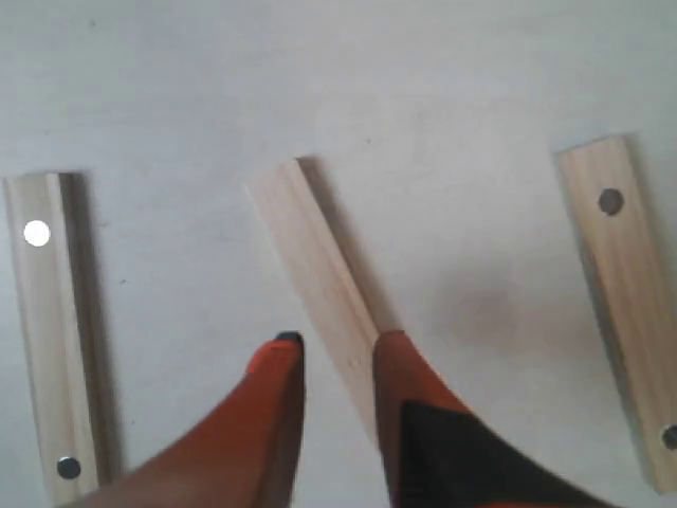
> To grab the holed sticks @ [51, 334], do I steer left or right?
left
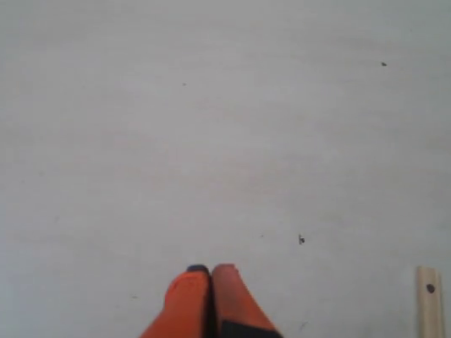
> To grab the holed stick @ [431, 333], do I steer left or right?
right
